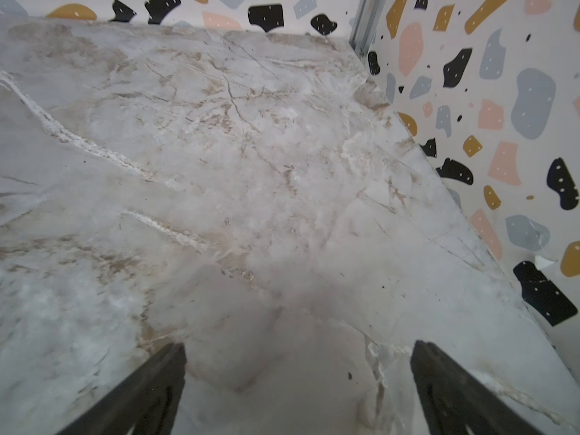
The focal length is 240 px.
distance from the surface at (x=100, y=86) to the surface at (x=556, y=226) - 450mm.
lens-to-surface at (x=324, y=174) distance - 232mm.
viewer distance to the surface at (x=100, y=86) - 250mm.
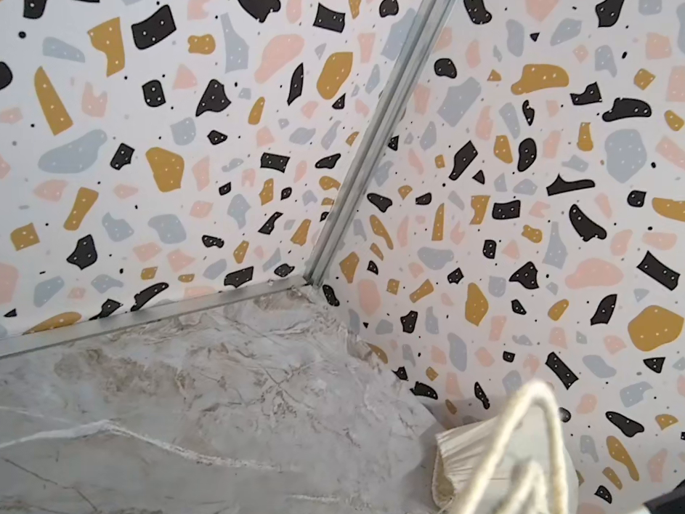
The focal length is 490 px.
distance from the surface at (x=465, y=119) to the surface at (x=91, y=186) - 487mm.
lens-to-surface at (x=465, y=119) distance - 723mm.
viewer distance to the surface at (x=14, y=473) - 450mm.
